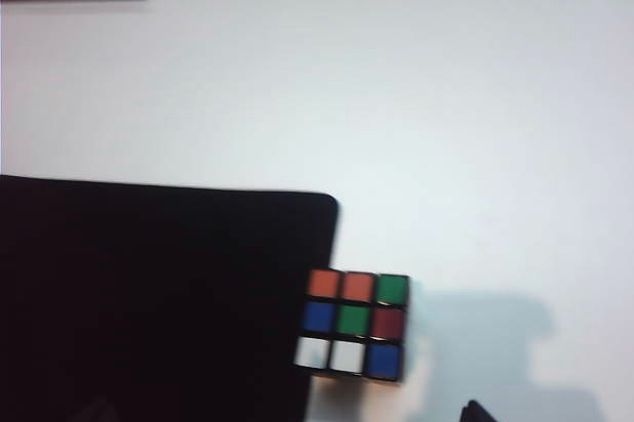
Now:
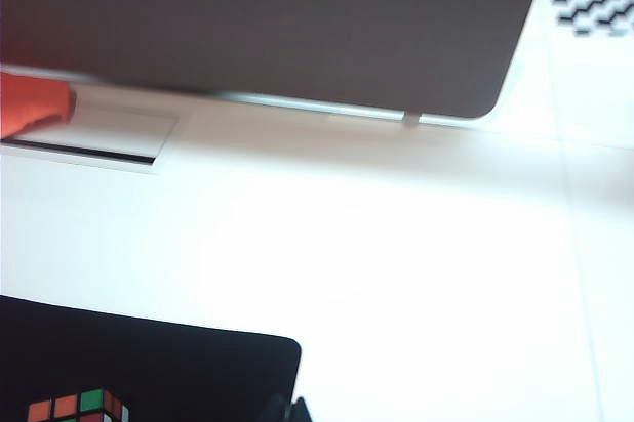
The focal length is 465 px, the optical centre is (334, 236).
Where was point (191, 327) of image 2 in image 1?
[205, 190]
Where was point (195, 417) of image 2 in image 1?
[220, 295]
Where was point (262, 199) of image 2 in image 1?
[279, 17]
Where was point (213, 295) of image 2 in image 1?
[229, 149]
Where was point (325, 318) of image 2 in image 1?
[372, 163]
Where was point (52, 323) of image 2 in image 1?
[51, 199]
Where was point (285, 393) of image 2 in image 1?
[326, 261]
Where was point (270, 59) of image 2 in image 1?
out of view
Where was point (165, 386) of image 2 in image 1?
[182, 262]
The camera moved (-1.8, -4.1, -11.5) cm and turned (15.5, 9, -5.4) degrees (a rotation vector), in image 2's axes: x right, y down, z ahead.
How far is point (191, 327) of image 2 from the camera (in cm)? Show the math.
Same point in image 1: (205, 190)
Lens distortion: small
Corrected for the turn = (205, 190) rotated by (-15.5, -9, 5.4) degrees = (120, 301)
Disparity in x = 120 - 191 = -71 px
Pixels from centre = 120 - 334 = -214 px
Depth = (focal length * move right - pixels from centre * move ahead) / disparity = (465 * (-1.8) - (-214) * (-11.5)) / (-71) = (-837 - 2461) / (-71) = -3298 / (-71) = 46.5 cm
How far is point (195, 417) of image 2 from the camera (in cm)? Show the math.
Same point in image 1: (220, 295)
Lens distortion: small
Corrected for the turn = (220, 295) rotated by (-15.5, -9, 5.4) degrees = (114, 422)
Disparity in x = 114 - 195 = -81 px
Pixels from centre = 114 - 334 = -220 px
Depth = (focal length * move right - pixels from centre * move ahead) / disparity = (465 * (-1.8) - (-220) * (-11.5)) / (-81) = (-837 - 2530) / (-81) = -3367 / (-81) = 41.6 cm
